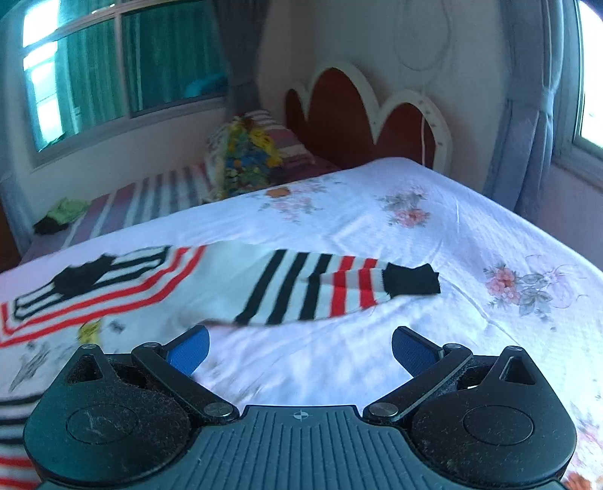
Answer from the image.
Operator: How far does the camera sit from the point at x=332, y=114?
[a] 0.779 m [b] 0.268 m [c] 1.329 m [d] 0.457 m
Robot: c
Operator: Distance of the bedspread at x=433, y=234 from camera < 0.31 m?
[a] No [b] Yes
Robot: a
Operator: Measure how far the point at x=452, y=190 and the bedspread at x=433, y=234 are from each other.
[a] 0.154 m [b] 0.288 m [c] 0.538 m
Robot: a
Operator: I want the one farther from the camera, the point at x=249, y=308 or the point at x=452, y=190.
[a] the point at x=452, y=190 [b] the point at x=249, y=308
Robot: a
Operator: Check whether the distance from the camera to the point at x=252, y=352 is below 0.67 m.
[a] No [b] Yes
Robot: b
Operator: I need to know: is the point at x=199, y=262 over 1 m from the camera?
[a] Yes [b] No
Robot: b
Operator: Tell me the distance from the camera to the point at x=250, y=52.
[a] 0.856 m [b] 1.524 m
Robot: b
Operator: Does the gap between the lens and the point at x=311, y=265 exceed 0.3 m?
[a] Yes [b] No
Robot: a
